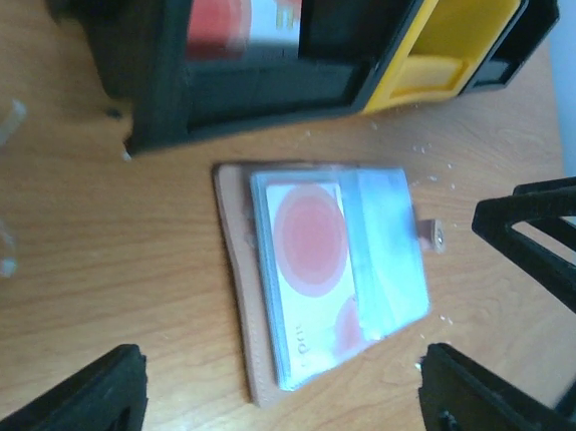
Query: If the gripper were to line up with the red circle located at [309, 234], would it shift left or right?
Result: Right
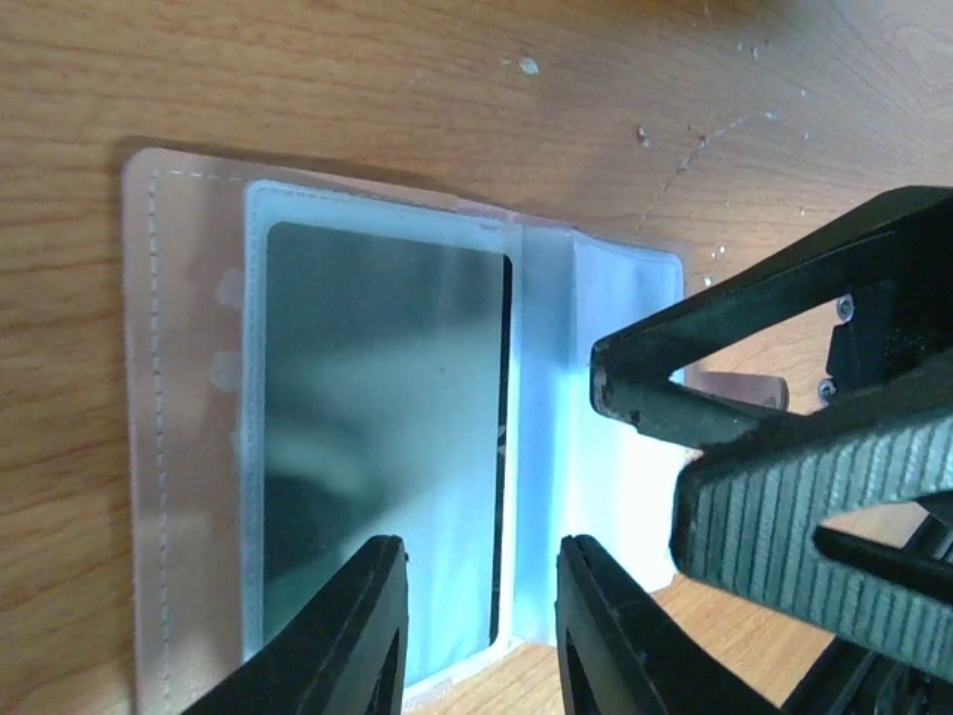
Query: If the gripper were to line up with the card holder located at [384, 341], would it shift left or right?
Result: Left
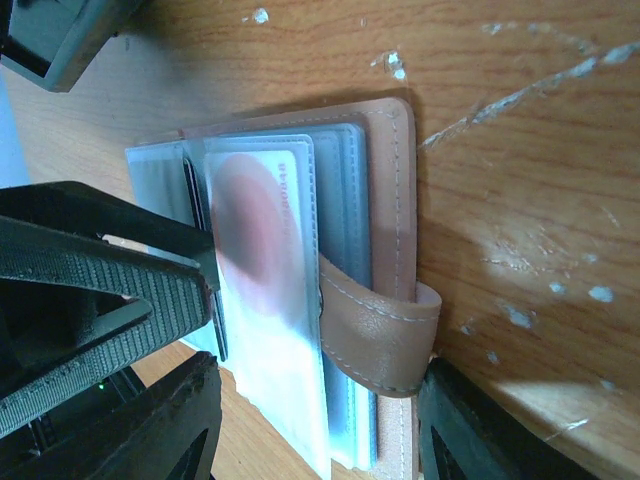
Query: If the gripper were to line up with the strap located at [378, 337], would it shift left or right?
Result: Right
